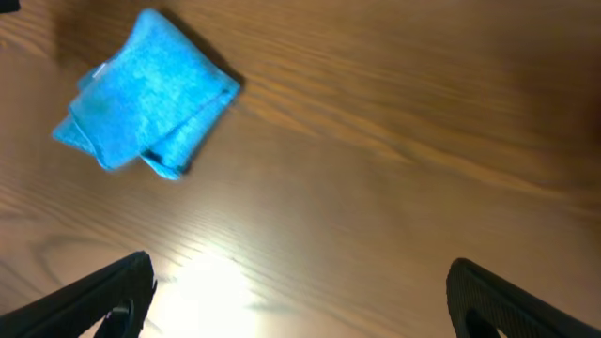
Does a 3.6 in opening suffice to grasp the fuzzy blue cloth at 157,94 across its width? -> No
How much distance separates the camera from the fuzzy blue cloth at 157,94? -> Around 0.306 m
